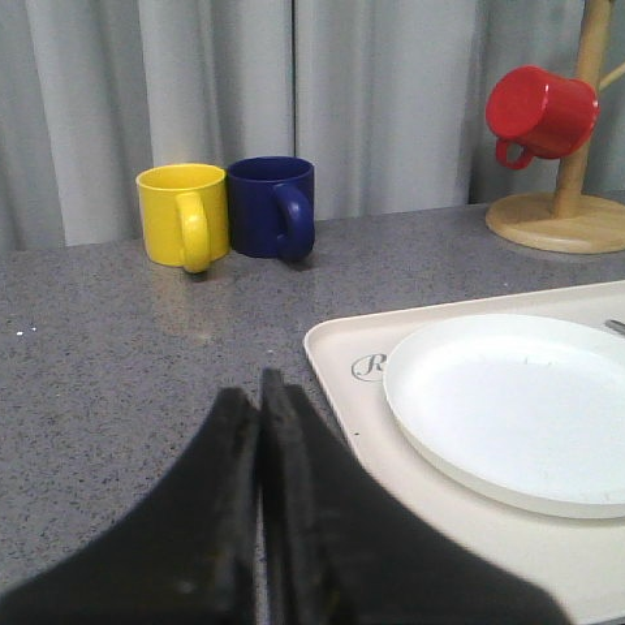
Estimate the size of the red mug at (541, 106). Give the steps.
Physical size: about 8.7 cm
Endpoints: (531, 65), (554, 157)
Size in the image = sqrt((554 - 531)^2 + (157 - 65)^2) = 95 px
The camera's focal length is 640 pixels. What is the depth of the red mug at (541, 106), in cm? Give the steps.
Depth = focal length * physical size / size in the image = 640 * 8.7 / 95 = 58.6 cm
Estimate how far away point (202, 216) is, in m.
0.580
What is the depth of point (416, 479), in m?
0.358
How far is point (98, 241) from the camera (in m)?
0.700
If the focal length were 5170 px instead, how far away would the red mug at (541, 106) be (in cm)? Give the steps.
Depth = focal length * physical size / size in the image = 5170 * 8.7 / 95 = 473.5 cm
